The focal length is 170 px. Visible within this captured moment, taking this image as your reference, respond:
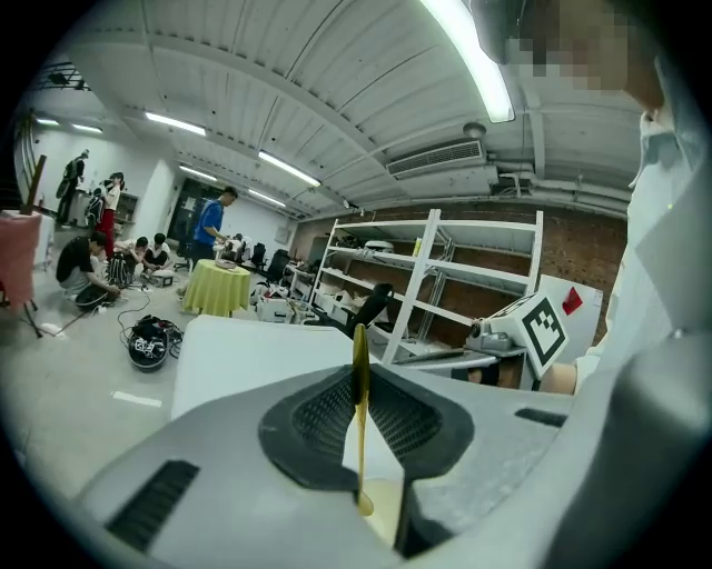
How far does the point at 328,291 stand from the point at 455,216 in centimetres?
248.3

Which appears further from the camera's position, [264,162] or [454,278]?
[264,162]

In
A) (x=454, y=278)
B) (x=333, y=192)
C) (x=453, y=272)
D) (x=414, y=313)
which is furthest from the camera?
(x=333, y=192)

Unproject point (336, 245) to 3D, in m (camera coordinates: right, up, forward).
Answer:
(-0.398, 0.735, 3.183)

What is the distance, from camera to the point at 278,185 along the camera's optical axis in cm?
442.9

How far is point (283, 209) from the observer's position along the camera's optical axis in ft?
18.400

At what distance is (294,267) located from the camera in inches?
186.83

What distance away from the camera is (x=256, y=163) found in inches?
130.08

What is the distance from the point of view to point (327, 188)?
399.1 centimetres

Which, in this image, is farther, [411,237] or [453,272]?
[411,237]

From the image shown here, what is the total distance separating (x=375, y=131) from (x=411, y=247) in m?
1.779

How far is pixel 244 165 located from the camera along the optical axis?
3421 mm

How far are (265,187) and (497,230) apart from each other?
598.8 centimetres

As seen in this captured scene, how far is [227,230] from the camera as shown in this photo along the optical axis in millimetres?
4831

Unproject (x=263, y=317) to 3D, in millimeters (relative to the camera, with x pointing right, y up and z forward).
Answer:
(-1347, -491, 2210)

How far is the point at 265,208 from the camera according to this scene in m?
5.424

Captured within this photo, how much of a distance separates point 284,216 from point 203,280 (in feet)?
17.514
